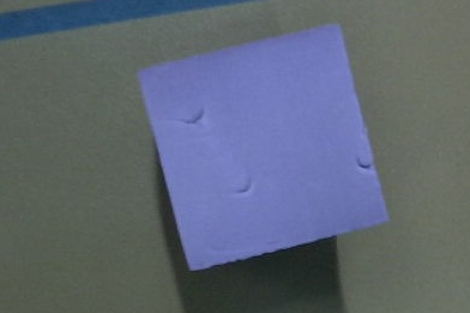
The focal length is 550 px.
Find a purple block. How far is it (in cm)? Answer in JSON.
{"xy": [258, 122], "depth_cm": 15.8}
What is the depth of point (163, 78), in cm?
15.6
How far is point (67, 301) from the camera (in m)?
0.218
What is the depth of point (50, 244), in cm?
21.7
